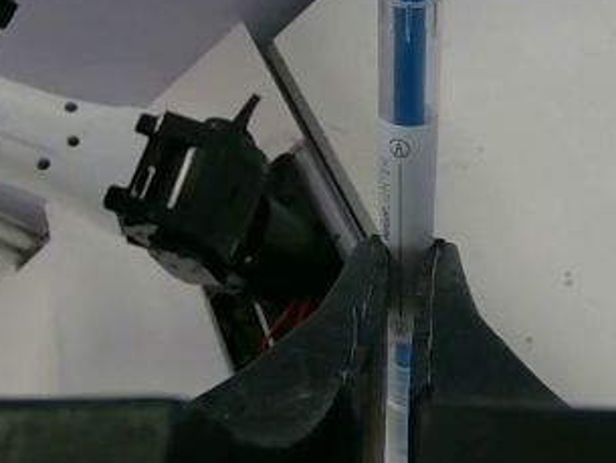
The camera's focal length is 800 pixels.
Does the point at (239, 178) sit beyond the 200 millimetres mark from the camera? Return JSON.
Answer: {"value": true}
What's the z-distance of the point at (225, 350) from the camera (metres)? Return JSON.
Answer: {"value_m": 0.581}
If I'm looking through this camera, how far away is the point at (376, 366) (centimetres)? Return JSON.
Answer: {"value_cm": 9.6}
